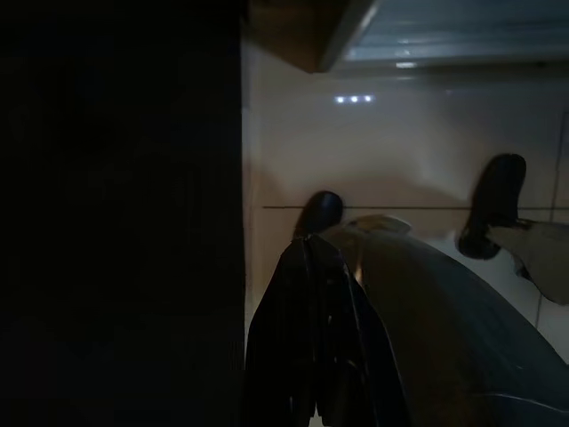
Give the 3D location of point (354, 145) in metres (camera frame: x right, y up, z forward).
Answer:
(0.118, 0.117, 0.636)

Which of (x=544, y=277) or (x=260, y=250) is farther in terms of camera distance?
(x=260, y=250)

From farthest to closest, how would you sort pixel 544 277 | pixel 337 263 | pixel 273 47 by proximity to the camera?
pixel 273 47, pixel 544 277, pixel 337 263

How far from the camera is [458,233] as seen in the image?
65.9cm

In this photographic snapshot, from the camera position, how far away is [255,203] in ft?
2.150

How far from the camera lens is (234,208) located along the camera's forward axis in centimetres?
65.7

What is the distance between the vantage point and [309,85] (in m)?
0.619

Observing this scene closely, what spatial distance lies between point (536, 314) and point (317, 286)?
78.1cm

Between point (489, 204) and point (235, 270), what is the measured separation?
0.472 m

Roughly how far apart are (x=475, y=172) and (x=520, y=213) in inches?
4.56

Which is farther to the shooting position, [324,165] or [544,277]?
[324,165]

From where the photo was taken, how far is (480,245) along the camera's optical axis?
64.0cm

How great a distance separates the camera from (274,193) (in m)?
0.652

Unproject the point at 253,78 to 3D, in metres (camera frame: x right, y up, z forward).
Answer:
(-0.057, 0.229, 0.620)

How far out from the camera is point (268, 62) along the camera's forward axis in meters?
0.613

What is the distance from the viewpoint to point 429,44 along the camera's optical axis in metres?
0.537

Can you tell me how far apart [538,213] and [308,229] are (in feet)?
1.369

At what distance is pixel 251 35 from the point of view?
1.993 feet

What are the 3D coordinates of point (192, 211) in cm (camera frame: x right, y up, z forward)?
(-17.2, 0.2, 65.7)

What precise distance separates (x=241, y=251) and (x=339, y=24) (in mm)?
417

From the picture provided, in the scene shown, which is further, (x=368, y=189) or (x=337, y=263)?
(x=368, y=189)

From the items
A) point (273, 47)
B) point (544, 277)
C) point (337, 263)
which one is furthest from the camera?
point (273, 47)

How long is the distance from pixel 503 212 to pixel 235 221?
476mm
